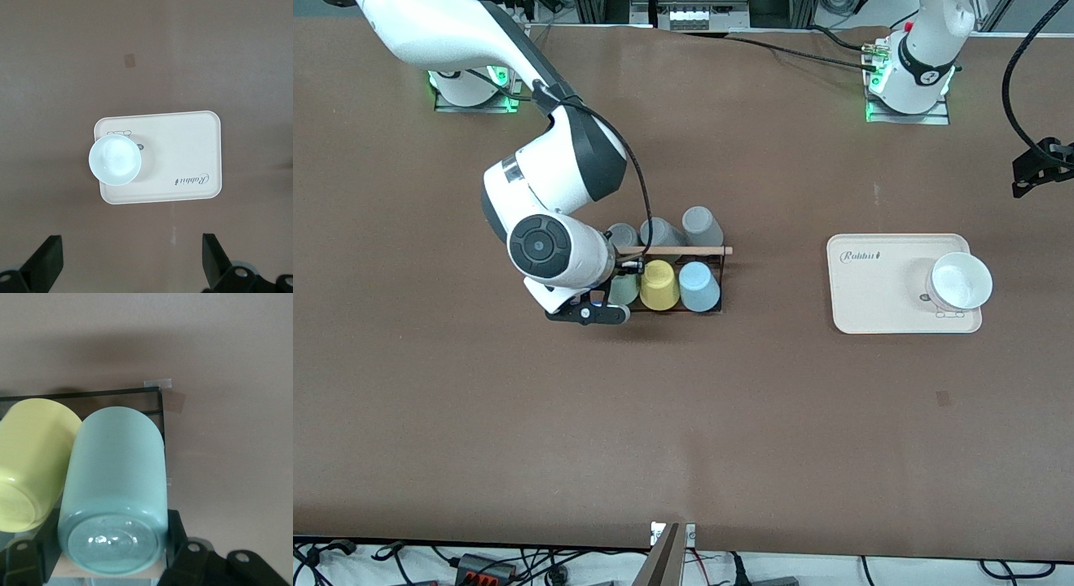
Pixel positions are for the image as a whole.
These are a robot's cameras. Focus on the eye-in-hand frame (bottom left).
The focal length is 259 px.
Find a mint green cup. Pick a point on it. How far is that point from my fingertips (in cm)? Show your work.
Where the fingertips would meet: at (117, 522), depth ≈ 16.4 cm
Mint green cup: at (112, 487), depth ≈ 12.8 cm
Forward = object depth - fingertip depth = 12.8 - 16.4 = -3.6 cm
Right of the fingertips ≈ 0.0 cm
Down from the fingertips ≈ -3.0 cm
Distance = √(forward² + right² + down²) = √((-3.6)² + 0.0² + (-3.0)²) = 4.7 cm
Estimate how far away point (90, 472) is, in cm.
14.0
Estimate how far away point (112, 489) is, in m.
0.127
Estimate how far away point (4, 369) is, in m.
0.288
